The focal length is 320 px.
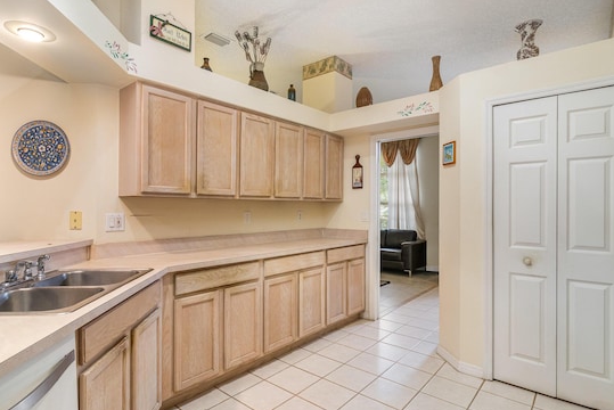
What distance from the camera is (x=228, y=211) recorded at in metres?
3.06

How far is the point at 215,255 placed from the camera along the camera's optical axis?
236 cm

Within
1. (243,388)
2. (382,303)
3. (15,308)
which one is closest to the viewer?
(15,308)

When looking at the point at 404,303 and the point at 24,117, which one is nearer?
the point at 24,117

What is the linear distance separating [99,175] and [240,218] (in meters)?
1.32

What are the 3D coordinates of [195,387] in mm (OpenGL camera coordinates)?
(-752, -1226, -2116)

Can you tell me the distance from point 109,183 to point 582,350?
3398 millimetres

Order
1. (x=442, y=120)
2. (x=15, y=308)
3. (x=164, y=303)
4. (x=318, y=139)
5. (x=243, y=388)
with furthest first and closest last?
(x=318, y=139)
(x=442, y=120)
(x=243, y=388)
(x=164, y=303)
(x=15, y=308)

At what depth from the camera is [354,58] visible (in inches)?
149

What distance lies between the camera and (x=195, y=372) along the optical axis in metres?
2.09

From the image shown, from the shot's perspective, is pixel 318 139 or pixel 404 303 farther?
pixel 404 303

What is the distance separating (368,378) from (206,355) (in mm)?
1225

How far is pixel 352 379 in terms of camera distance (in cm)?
244

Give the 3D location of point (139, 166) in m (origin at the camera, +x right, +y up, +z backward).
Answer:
(-1.15, 0.26, -2.13)

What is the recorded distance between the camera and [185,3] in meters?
2.35

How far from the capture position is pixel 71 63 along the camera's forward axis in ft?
6.12

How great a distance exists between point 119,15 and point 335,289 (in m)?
3.01

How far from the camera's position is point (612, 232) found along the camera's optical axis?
6.95ft

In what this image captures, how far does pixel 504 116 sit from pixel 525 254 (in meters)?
1.02

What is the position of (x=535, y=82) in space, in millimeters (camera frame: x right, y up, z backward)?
(1602, 860, -2334)

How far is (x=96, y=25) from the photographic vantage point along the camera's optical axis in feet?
5.58

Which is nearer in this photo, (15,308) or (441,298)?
(15,308)

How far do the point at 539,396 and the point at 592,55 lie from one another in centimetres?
231
